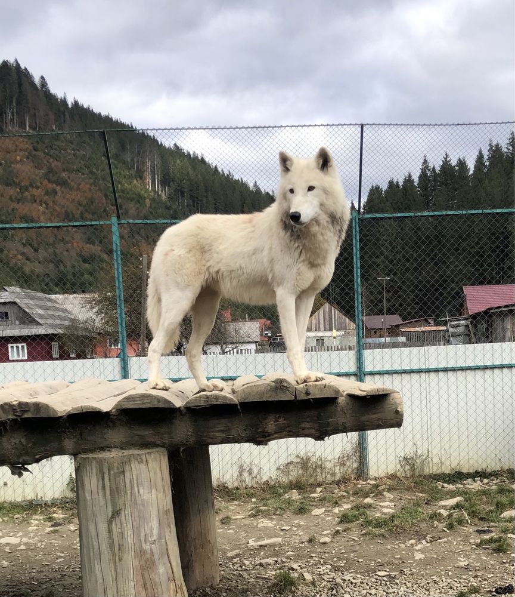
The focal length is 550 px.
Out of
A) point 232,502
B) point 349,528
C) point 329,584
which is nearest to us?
point 329,584

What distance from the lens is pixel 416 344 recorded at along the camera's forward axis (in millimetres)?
6230

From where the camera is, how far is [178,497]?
3.68m

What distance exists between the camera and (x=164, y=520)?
2598 millimetres

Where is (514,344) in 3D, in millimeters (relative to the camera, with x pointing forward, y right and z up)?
(6203, 2919, -518)

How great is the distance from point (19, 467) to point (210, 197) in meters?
3.87

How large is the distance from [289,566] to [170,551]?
1.65m

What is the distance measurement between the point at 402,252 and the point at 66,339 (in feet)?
13.1

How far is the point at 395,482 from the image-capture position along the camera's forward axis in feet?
19.4

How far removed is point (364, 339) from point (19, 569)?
3951 millimetres

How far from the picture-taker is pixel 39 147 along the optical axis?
7.16m

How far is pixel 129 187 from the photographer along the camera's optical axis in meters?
6.12

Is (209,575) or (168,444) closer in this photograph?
(168,444)

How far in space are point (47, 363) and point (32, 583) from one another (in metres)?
2.55

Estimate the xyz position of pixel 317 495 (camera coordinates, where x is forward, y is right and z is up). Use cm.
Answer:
(564, 62, -203)

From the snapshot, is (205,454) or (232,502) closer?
(205,454)

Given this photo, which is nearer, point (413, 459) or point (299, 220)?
point (299, 220)

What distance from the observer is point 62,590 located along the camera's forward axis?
372 cm

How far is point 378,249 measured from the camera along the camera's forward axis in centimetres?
636

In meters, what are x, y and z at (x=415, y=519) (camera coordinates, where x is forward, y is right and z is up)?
(4.75, 1.38, -1.92)

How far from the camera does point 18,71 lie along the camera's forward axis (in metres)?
35.1

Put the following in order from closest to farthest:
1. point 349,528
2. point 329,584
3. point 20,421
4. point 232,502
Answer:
1. point 20,421
2. point 329,584
3. point 349,528
4. point 232,502

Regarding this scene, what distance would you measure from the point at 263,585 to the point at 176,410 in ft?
5.50
